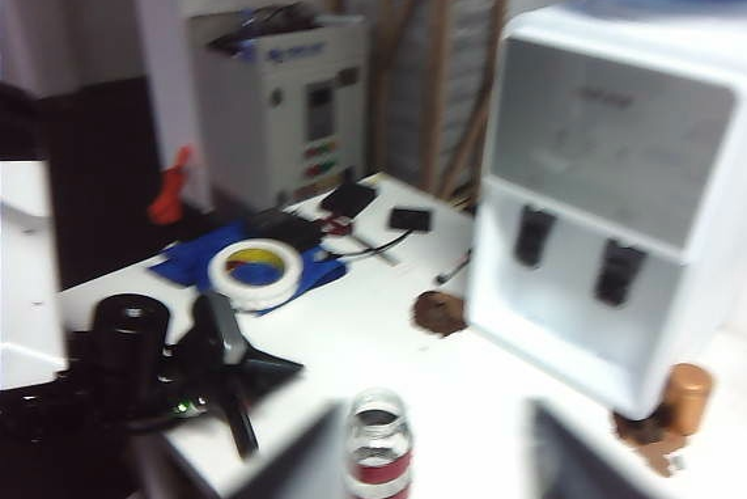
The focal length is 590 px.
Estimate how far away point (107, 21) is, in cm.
360.3
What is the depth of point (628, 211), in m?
0.555
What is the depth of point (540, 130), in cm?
58.4
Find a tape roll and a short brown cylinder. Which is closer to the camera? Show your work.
Tape roll: pixel (275, 254), depth ≈ 82.6 cm
Short brown cylinder: pixel (690, 381), depth ≈ 63.0 cm
Compare the depths: 63.0 < 82.6
Answer: short brown cylinder
